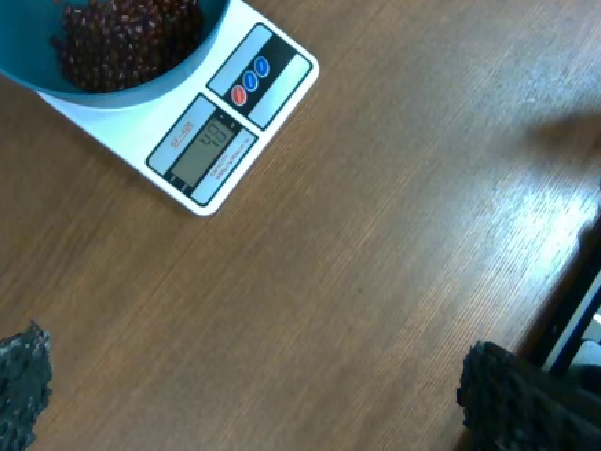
Query: Would moving the gripper 15 cm in its pointing direction leave it still before the white scale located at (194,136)?
Result: yes
Query: Is the target, the white scale, left or right of where the fingers are?
Result: left
